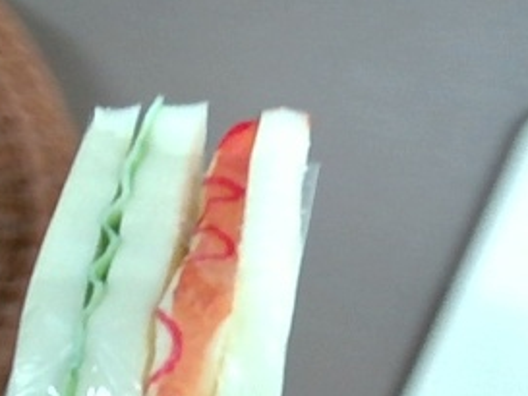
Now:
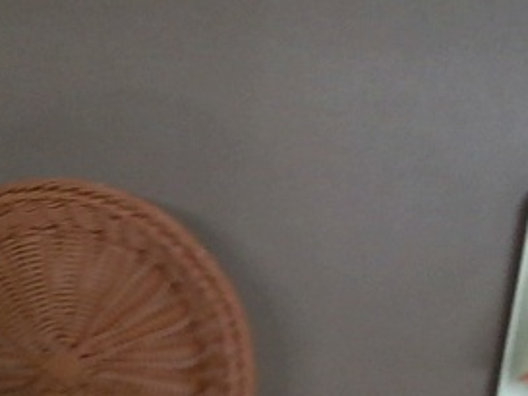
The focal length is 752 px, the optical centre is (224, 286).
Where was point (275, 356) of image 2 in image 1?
hidden
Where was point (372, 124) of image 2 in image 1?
out of view
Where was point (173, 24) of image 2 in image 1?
out of view
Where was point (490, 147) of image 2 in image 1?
[487, 32]
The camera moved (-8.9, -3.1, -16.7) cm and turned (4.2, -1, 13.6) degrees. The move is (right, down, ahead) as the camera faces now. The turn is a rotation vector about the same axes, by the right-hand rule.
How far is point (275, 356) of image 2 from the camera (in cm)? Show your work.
Same point in image 1: hidden, so can't triangulate
Estimated depth ≈ 60.6 cm
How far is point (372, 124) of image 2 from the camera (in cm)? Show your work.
Same point in image 1: out of view, so can't triangulate
Estimated depth ≈ 57.6 cm
